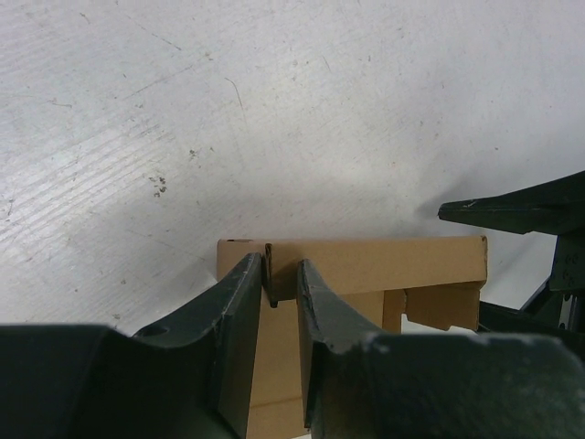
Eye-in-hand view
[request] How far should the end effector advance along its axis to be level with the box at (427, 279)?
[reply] 1.3 centimeters or so.
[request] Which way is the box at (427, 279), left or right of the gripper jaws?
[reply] Confirmed: right.
